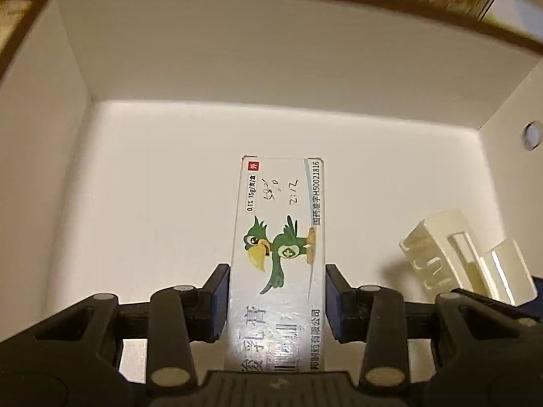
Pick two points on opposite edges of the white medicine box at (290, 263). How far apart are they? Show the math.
True size ≈ 3.6 cm
Edges: (231, 262), (323, 265)
Apparent size = √((323 − 231)² + (265 − 262)²) = 92 px
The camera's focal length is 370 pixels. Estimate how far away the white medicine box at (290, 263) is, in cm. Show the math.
Distance from the camera = focal length × true size / apparent size = 370 × 3.6 / 92 = 14.5 cm
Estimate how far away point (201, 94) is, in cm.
26.3
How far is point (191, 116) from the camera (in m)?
0.267
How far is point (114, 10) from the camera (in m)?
0.187
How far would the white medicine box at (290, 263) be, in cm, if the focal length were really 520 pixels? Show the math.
Distance from the camera = focal length × true size / apparent size = 520 × 3.6 / 92 = 20.3 cm
